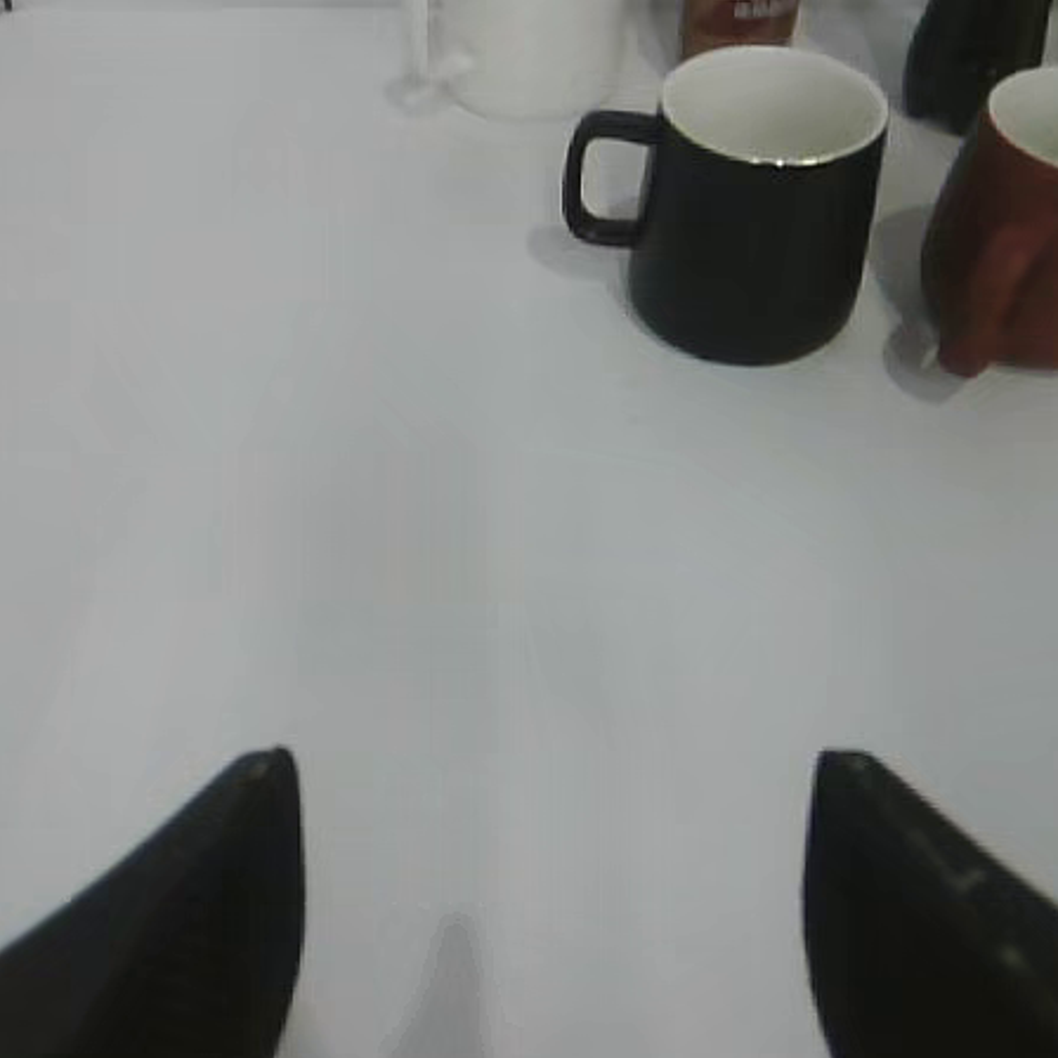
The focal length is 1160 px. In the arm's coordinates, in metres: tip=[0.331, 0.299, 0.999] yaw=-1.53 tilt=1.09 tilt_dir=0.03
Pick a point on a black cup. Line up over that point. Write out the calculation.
Black cup: at (749, 201)
Going straight down, the gripper lands: below the picture
Error right in the picture: about 0.076 m
Error up in the picture: about 0.291 m
Picture right, in the arm's axes = (cos(yaw), sin(yaw)) = (cos(-1.53), sin(-1.53)) = (0.041, -0.999)
Picture up, in the arm's axes = (-sin(yaw), cos(yaw)) = (0.999, 0.041)
Move = error right * picture right + error up * picture up = 0.076 * (0.041, -0.999) + 0.291 * (0.999, 0.041) = (0.294, -0.064) m
Goal = tip + move = (0.331, 0.299) + (0.294, -0.064) = (0.625, 0.235) m
Length of the move = sqrt(0.294^2 + (-0.064)^2) = 0.301 m
Lined up to begin with (within 0.02 m)? 0.301 >= 0.02, so no
